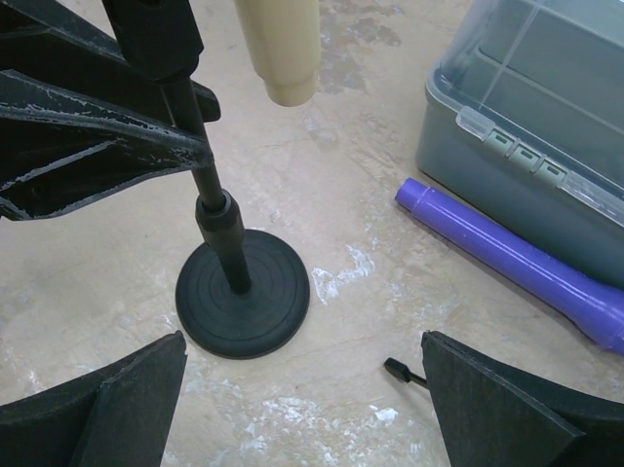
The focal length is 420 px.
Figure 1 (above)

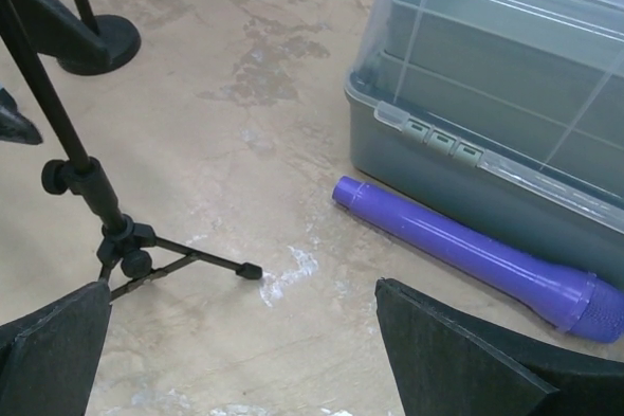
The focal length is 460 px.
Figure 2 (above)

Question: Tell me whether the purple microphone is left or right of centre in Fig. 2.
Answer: right

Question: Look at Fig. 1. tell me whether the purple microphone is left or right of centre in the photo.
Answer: right

